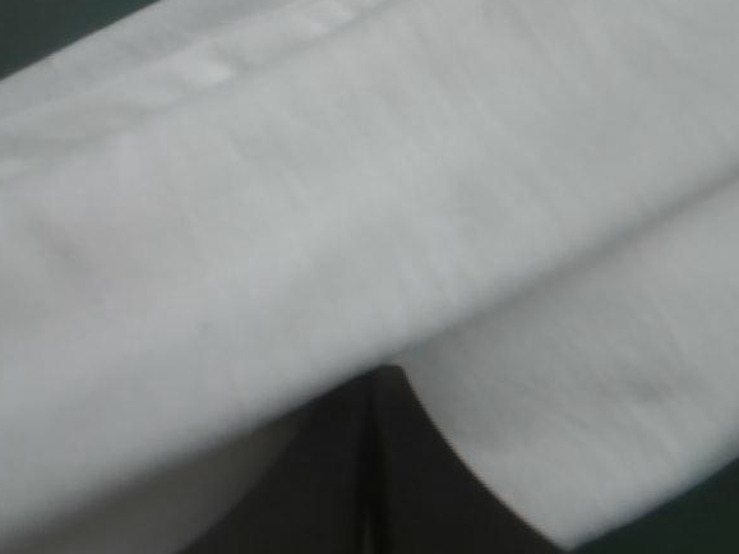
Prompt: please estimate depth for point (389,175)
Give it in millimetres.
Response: 125 mm

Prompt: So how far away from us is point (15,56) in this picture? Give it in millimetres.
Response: 115 mm

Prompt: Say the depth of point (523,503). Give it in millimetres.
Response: 131 mm

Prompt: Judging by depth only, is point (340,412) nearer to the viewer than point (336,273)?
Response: Yes

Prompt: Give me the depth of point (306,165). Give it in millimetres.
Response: 124 mm

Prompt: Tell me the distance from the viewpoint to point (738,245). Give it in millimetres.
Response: 141 mm

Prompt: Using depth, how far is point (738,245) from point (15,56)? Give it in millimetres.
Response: 152 mm

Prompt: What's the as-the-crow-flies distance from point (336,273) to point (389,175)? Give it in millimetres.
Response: 23 mm

